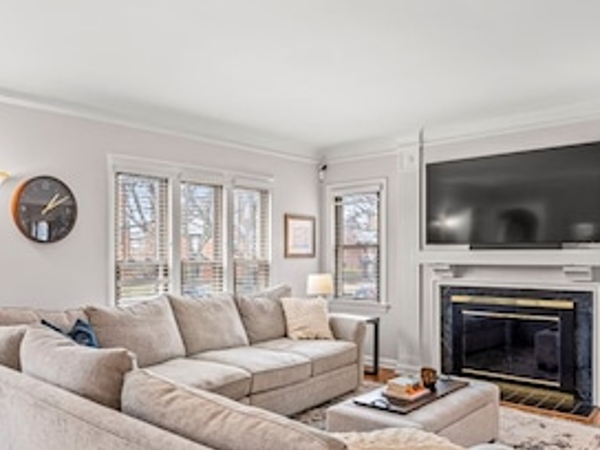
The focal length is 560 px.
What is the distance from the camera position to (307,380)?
446 centimetres

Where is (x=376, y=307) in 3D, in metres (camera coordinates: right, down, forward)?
(0.77, 0.95, 6.52)

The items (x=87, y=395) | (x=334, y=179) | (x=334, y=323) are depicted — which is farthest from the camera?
(x=334, y=179)

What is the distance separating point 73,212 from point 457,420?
3100 mm

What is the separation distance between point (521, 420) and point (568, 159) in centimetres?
228

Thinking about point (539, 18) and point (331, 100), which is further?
point (331, 100)

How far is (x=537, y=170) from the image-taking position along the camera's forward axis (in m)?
5.56

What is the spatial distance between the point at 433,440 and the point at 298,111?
12.6ft

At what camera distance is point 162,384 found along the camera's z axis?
171 centimetres

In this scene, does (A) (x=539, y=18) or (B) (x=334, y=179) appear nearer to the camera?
(A) (x=539, y=18)

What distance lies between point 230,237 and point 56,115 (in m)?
2.21

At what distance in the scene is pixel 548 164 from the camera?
18.1 feet

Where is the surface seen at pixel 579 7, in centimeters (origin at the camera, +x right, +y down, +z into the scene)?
(137, -110, 330)

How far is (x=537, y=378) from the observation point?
18.1ft

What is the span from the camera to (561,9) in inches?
130

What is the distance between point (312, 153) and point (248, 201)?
121cm

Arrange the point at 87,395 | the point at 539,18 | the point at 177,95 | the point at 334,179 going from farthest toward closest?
the point at 334,179
the point at 177,95
the point at 539,18
the point at 87,395

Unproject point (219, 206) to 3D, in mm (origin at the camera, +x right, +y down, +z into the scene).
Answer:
(-877, -183, 5708)

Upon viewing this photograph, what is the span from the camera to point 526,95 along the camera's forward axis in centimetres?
504

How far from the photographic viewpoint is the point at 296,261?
6.63 m

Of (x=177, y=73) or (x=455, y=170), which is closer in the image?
(x=177, y=73)

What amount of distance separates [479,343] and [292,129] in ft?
9.12

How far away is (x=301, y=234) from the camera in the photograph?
6.67 m
